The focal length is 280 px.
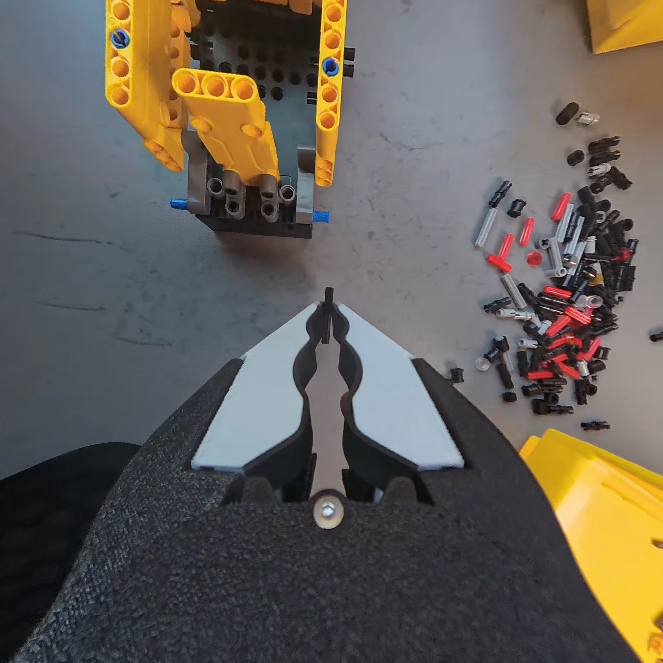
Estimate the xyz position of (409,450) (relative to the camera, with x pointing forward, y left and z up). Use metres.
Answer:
(0.066, -0.019, -0.028)

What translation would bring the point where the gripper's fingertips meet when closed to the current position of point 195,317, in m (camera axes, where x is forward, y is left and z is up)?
(0.009, 0.079, -0.006)

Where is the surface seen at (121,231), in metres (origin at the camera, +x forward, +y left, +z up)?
(0.155, 0.117, 0.056)

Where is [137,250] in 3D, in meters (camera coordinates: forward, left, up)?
(0.156, 0.109, 0.045)

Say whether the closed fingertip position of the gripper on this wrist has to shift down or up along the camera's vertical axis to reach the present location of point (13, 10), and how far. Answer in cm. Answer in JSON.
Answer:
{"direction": "up", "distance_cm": 14.9}

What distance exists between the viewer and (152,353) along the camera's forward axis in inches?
6.36

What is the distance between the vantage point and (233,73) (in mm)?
130

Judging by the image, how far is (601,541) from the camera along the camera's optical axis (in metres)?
0.190

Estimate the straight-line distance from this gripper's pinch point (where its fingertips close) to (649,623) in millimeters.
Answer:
317

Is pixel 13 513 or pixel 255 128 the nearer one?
pixel 255 128

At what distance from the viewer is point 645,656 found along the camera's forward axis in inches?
7.76

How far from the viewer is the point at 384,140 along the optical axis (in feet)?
0.530

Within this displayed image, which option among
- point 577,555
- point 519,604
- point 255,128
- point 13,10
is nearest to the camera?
point 519,604

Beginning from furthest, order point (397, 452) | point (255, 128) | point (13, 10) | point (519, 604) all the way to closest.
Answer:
point (13, 10) > point (255, 128) > point (397, 452) > point (519, 604)

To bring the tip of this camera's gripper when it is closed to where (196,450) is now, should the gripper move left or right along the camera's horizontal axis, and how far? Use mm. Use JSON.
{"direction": "left", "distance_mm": 32}

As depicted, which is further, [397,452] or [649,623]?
[649,623]

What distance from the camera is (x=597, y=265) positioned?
0.567ft

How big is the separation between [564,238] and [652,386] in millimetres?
120

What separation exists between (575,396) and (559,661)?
0.195 m

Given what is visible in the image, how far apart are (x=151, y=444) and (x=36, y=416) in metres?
0.157

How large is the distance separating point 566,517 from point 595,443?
0.287 ft

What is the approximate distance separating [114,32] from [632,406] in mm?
318

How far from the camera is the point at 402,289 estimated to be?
6.68 inches

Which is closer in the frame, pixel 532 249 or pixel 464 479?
pixel 464 479

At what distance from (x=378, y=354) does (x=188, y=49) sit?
5.98 inches

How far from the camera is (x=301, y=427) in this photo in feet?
0.235

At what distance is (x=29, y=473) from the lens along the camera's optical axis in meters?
0.150
